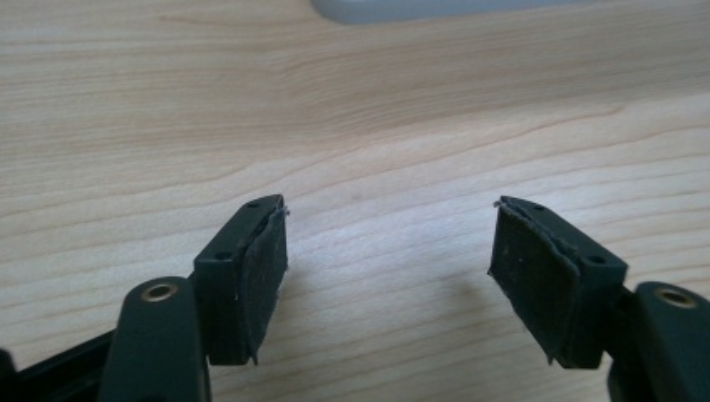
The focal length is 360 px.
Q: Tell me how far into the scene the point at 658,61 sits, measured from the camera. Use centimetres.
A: Around 16.9 centimetres
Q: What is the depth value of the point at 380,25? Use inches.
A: Around 6.9 inches
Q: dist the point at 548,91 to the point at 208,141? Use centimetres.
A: Around 14.3 centimetres
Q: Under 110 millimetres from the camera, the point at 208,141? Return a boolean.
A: False
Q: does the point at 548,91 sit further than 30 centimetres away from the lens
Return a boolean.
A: False
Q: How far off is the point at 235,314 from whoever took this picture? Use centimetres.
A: Around 6.8 centimetres
